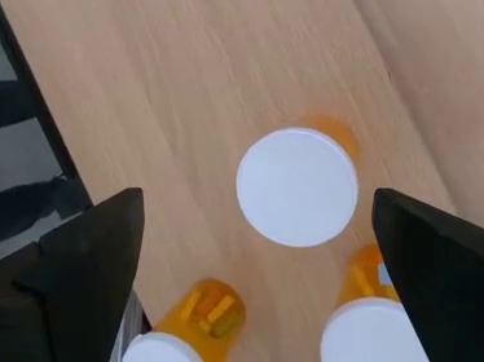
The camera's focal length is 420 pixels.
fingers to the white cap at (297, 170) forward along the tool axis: 0.043 m
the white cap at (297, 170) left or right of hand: Right
